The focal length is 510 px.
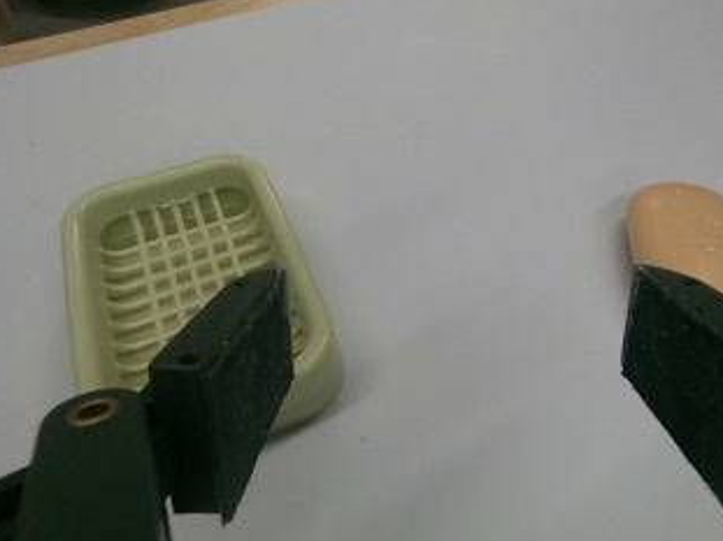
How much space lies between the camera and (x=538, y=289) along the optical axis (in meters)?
0.223

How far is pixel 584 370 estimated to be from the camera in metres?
0.198

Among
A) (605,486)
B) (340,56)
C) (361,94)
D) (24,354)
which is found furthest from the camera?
(340,56)

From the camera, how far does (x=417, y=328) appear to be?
214 mm

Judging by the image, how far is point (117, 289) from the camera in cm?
21.1

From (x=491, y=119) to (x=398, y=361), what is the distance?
16.9 cm

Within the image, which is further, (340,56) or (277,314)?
(340,56)

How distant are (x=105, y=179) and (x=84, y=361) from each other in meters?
0.133

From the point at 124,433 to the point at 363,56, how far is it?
1.057 ft

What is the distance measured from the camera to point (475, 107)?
0.995ft

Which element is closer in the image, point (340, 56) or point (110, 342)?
point (110, 342)

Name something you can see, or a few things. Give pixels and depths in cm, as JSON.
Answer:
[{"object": "soap dish", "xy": [166, 263], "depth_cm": 21.9}, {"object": "soap bar", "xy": [705, 244], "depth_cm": 20.3}]

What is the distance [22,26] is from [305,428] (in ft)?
6.102

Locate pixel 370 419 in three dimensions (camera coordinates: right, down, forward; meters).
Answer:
(0.004, 0.056, 0.192)

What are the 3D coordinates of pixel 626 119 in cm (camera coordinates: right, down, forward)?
(16.2, -9.2, 29.3)

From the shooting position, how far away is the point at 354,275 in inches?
9.14

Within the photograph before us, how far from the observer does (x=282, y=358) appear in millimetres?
95

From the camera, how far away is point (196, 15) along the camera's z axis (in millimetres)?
391
